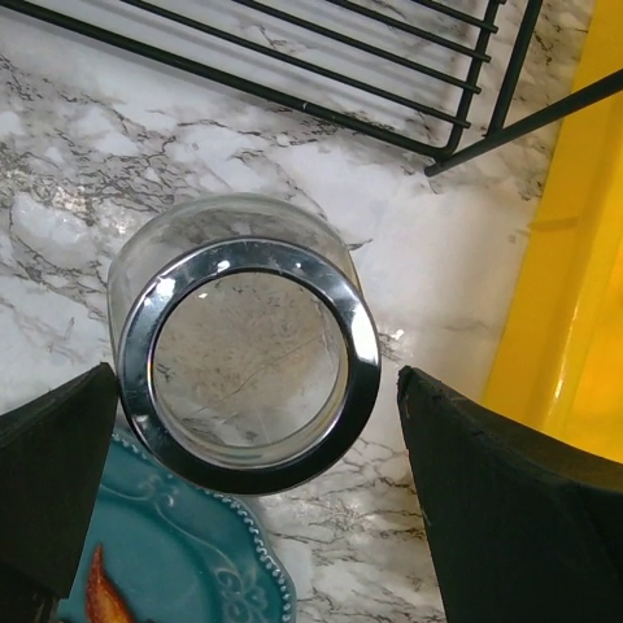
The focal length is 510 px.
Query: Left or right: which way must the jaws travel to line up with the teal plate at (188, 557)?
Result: left
